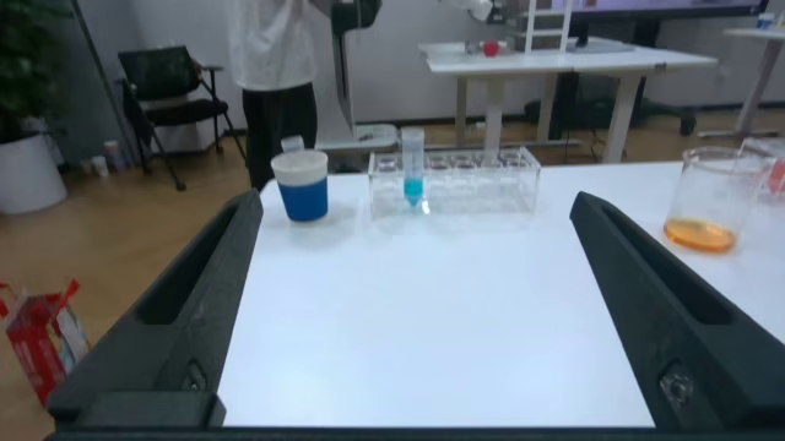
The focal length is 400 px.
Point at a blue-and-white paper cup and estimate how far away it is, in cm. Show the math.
Position in the image: (298, 165)
Endpoints: (299, 151), (299, 221)
Apparent size = 221 - 151 = 70 px
Physical size ~ 10.0 cm
Depth = focal length * physical size / apparent size = 400 * 10.0 / 70 = 57.1 cm
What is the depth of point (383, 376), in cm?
33.7
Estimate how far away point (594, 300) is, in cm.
40.5
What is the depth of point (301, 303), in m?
0.42
